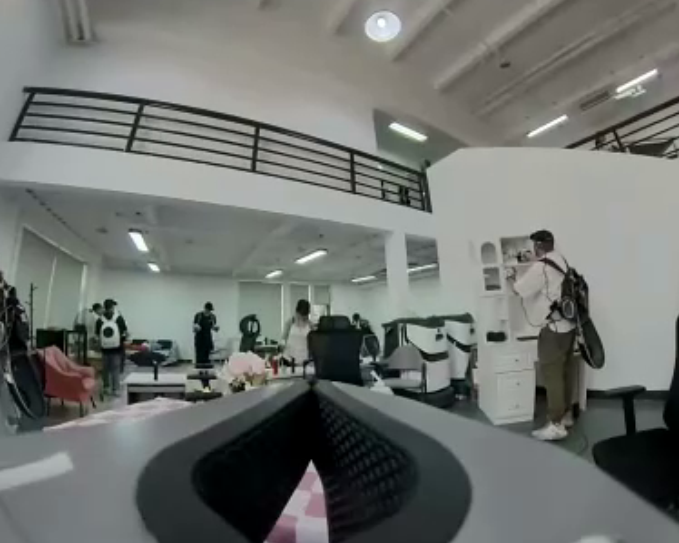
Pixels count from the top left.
Looking at the spot at pixel x=251, y=82 and the spot at pixel x=211, y=291, the one further back is the spot at pixel x=211, y=291.
Relative to the camera, the spot at pixel x=351, y=62 sits at a depth of 4.25m.
The image puts the spot at pixel x=423, y=109 at a depth of 4.94m.
The scene depth at the spot at pixel x=285, y=37 is 3.63m.
The distance from the spot at pixel x=211, y=291 to the spot at pixel x=351, y=62 is 5.89m.
